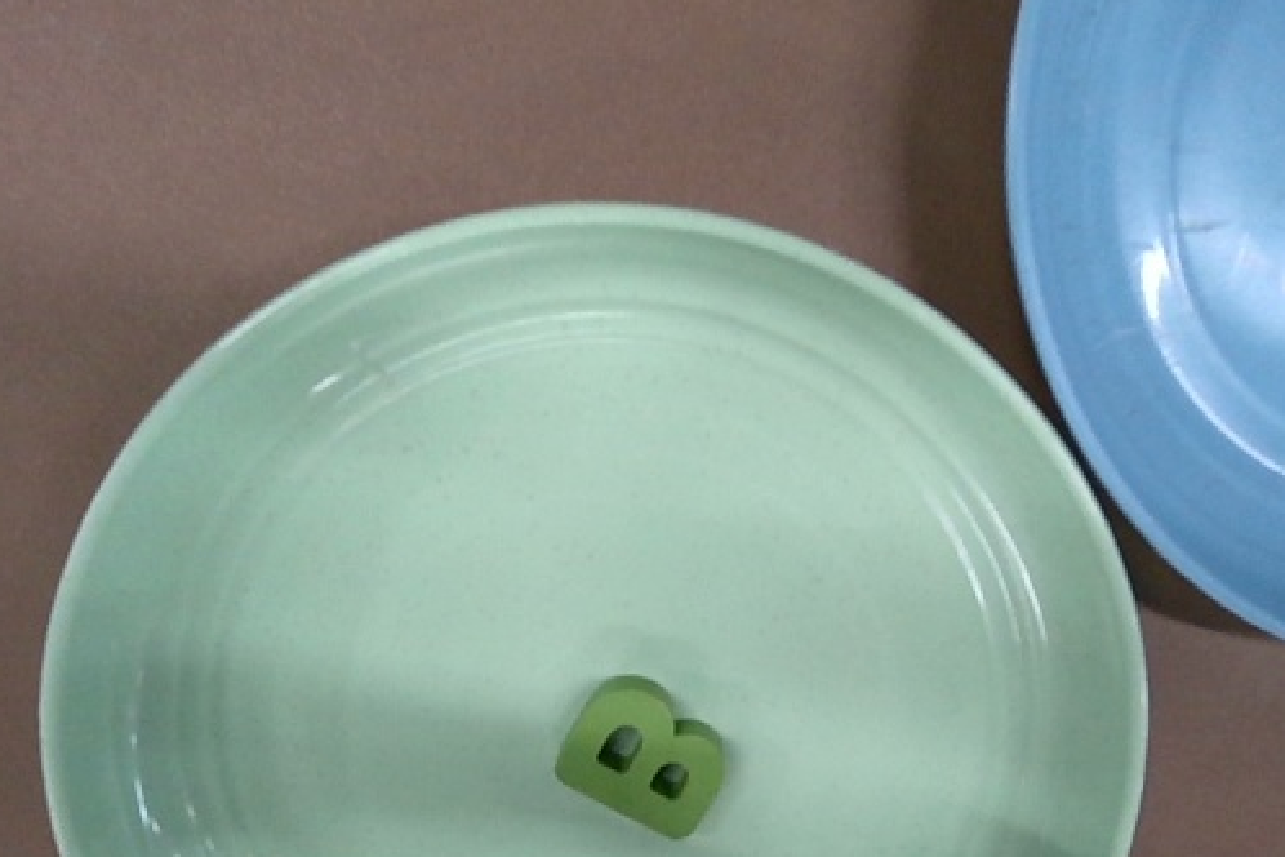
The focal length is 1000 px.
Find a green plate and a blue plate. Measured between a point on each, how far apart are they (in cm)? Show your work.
Green plate: at (537, 455), depth ~ 18.9 cm
Blue plate: at (1265, 130), depth ~ 18.3 cm
Difference in the image plane ~ 14.8 cm
Depth difference = 18.9 - 18.3 = 0.6 cm
Distance = sqrt(difference in the image plane**2 + depth difference**2) = sqrt(14.8**2 + 0.6**2) = 14.8 cm
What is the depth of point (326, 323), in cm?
16.5
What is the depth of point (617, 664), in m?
0.199
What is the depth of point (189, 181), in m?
0.180
